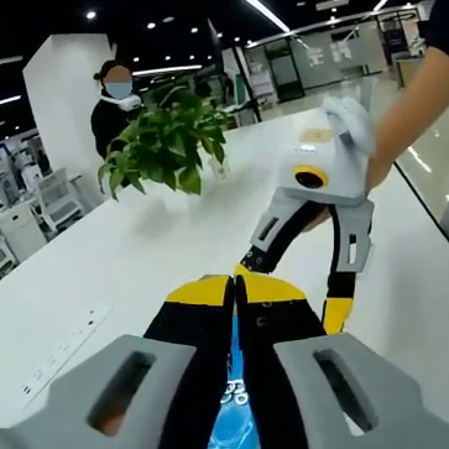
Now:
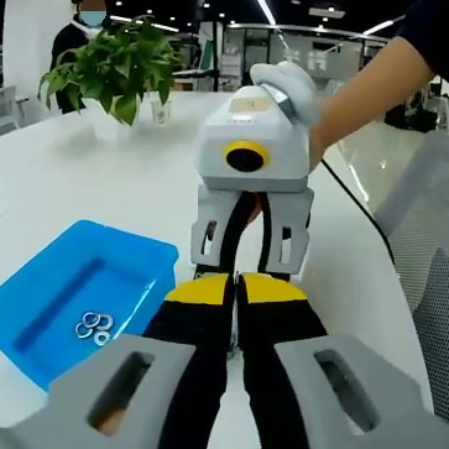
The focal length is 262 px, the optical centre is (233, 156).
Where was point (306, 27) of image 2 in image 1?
[319, 24]
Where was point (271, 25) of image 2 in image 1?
[286, 33]
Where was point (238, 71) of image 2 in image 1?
[270, 87]
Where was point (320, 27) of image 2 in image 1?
[332, 19]
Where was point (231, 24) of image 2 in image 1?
[249, 44]
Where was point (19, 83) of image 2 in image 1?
[67, 163]
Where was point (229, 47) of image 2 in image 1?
[254, 66]
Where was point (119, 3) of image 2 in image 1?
[136, 59]
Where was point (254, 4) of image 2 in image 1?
[262, 19]
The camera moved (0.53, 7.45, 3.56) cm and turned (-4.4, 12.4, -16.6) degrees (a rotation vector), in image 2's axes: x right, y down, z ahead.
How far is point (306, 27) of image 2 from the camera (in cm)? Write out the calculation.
Same point in image 1: (319, 24)
Lens distortion: too large to triangulate
Depth by eye ≈ 513.9 cm
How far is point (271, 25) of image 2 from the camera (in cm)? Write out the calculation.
Same point in image 1: (286, 33)
Lens distortion: too large to triangulate
Depth by eye ≈ 525.4 cm
